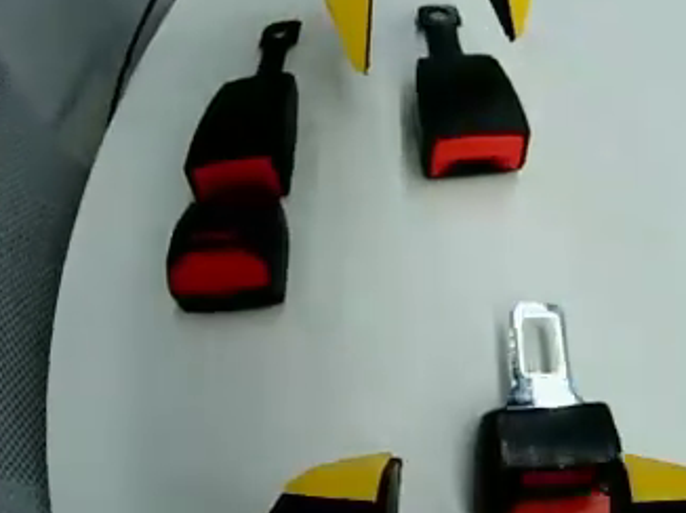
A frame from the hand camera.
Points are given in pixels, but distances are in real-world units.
Input: How far would I have to move to get from pixel x=470, y=213 to pixel x=405, y=228 in a straight line?
Output: I'd say 32 millimeters.
Input: Give the depth of pixel x=310, y=316 relative to the camera.
Output: About 194 millimeters from the camera.
Input: Depth of pixel x=518, y=503 from the viewer?
Output: I'd say 124 millimeters.
Input: Is pixel x=594, y=265 more than 400 millimeters from where the picture was taken? (yes/no)
Output: no
Input: In this picture, how far from the camera is pixel x=626, y=160?
Output: About 204 millimeters.
Input: what depth is pixel x=470, y=213 at
Output: I'd estimate 204 millimeters.
Input: Compute the norm of the vector from pixel x=518, y=503 to pixel x=310, y=316.
Output: Around 113 millimeters.
Input: Camera-to-pixel x=405, y=228 range?
Output: About 206 millimeters.
